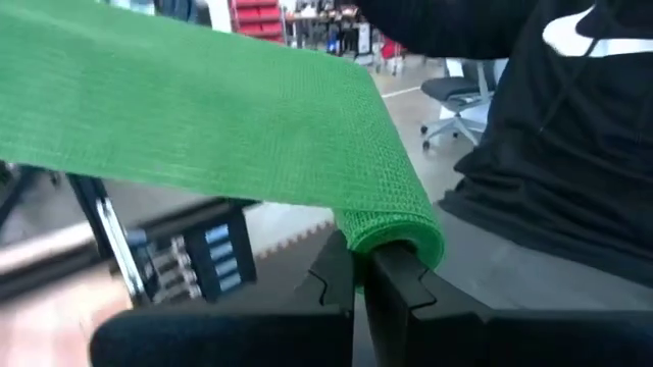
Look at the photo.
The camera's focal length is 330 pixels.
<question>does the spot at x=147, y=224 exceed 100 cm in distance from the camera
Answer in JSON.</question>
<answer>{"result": false}</answer>
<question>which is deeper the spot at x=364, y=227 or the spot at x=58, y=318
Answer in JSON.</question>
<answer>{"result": "spot at x=58, y=318"}</answer>
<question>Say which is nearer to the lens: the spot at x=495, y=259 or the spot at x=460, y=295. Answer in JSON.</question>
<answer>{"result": "spot at x=460, y=295"}</answer>
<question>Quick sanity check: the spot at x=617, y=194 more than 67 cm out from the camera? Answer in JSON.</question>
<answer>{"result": false}</answer>
